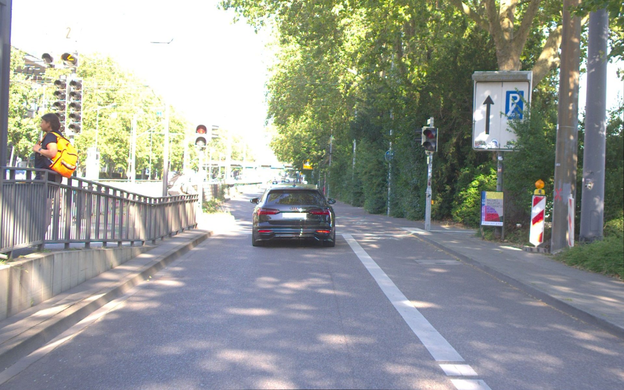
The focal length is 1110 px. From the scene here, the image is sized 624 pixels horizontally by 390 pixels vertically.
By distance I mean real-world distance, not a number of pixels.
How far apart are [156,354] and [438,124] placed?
25.6 metres

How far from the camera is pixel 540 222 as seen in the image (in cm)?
2437

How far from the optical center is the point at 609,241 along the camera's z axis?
2229 cm

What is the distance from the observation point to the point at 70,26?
91.6 feet

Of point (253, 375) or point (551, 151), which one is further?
point (551, 151)

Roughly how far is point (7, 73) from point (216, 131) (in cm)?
2404

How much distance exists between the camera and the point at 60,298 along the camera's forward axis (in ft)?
42.5

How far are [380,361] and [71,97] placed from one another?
19.5 m

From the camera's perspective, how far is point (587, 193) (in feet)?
84.1

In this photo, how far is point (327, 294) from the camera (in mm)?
15701

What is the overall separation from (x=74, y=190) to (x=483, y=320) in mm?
5331

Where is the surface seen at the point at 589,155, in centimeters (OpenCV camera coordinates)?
(657, -83, 2618)

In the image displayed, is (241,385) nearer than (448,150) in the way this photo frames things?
Yes

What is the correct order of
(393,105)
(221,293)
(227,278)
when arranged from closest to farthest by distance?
1. (221,293)
2. (227,278)
3. (393,105)

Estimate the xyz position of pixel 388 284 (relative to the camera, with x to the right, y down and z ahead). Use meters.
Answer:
(1.23, 1.44, 17.35)

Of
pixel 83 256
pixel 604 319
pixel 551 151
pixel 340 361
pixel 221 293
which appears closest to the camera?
pixel 340 361

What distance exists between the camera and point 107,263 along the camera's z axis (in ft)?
51.6

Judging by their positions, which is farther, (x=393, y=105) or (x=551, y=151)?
(x=393, y=105)

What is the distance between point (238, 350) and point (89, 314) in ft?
8.19

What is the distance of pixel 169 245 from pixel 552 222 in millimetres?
8454

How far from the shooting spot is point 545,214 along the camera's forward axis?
81.1 ft

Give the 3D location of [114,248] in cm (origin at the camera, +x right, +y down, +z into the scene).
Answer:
(-300, 88, 1716)

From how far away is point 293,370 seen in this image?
370 inches
